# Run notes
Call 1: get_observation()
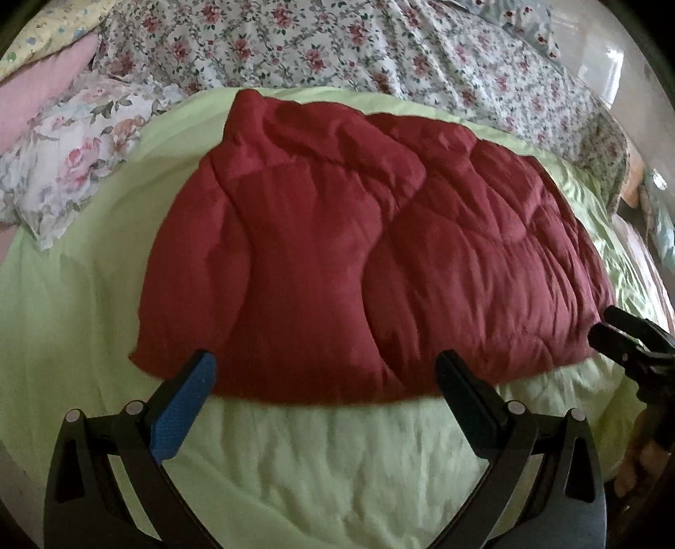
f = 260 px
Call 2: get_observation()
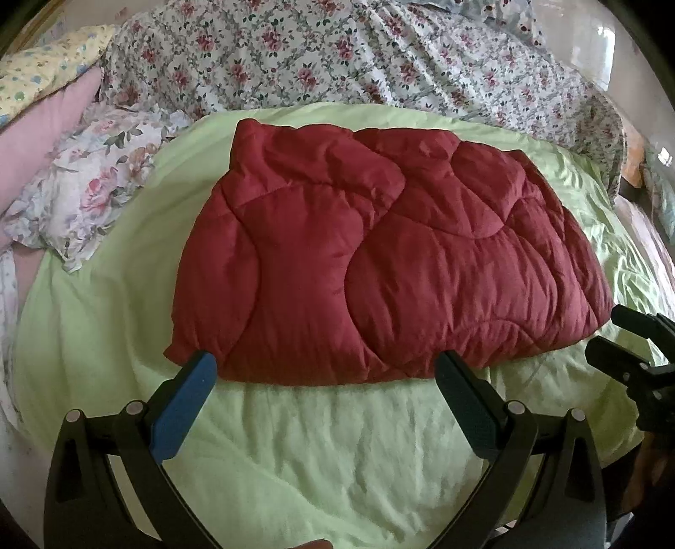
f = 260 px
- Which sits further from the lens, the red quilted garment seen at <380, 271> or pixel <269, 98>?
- Pixel <269, 98>
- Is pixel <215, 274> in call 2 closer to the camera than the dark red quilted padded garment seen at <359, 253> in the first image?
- Nope
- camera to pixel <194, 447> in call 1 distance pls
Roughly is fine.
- Roughly 147 mm
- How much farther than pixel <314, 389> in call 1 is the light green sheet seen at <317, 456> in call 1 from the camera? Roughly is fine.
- Roughly 31 mm
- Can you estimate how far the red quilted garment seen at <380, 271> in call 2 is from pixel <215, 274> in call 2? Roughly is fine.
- Roughly 122 mm
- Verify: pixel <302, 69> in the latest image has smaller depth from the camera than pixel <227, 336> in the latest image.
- Nope
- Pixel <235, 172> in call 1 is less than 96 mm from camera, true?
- Nope
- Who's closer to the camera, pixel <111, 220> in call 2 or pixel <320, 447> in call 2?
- Pixel <320, 447> in call 2
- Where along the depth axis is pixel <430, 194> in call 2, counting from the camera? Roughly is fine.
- Roughly 219 mm
